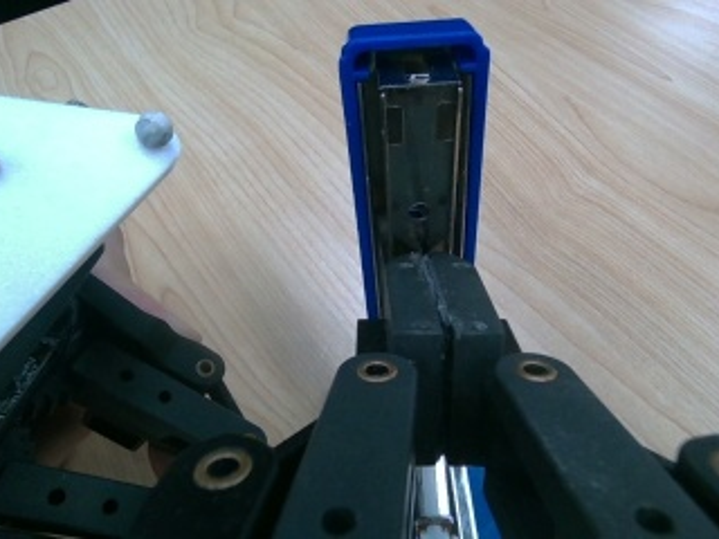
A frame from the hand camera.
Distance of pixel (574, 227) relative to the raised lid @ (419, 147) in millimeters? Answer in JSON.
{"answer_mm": 145}
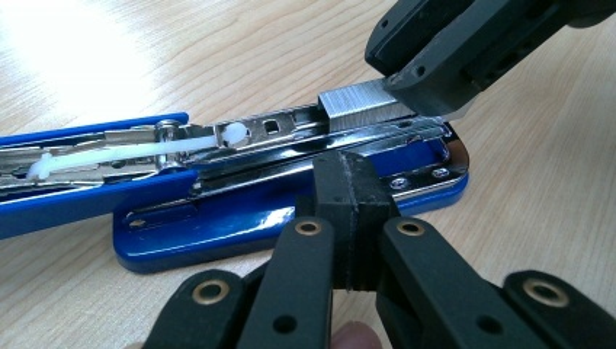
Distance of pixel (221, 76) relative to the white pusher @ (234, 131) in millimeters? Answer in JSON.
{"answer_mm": 76}
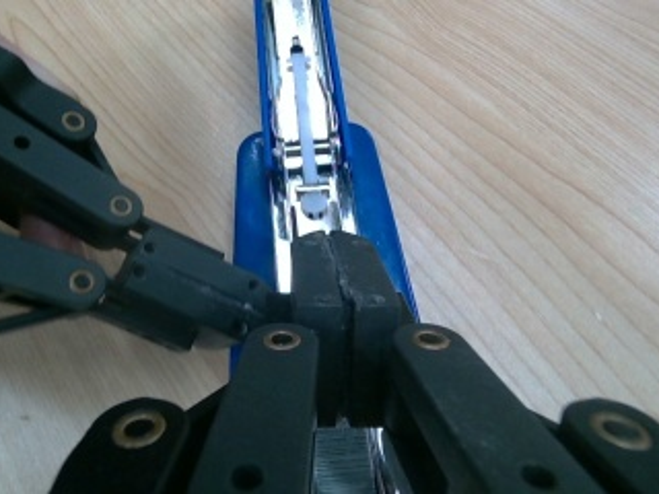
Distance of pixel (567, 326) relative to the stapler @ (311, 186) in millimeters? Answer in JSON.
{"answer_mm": 94}
